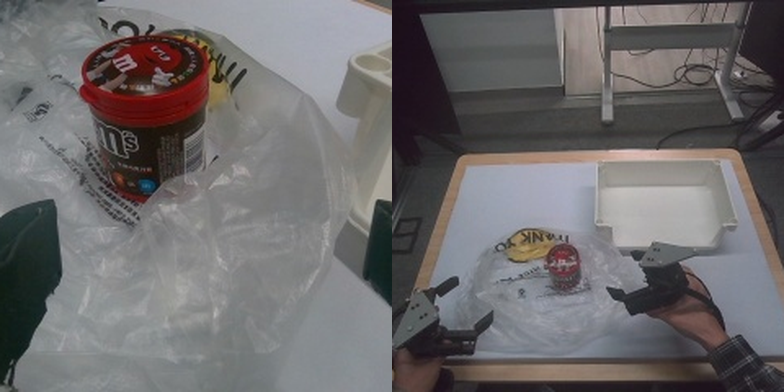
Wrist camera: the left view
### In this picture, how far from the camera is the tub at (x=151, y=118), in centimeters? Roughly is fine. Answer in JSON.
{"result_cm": 17}

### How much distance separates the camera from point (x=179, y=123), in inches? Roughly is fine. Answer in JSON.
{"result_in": 7}

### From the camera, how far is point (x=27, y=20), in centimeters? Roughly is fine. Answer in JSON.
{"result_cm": 27}

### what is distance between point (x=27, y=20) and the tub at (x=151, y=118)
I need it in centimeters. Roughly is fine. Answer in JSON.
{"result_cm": 19}

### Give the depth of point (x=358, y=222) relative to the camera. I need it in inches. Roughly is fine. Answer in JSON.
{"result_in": 7}

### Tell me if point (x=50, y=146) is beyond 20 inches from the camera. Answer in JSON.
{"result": false}

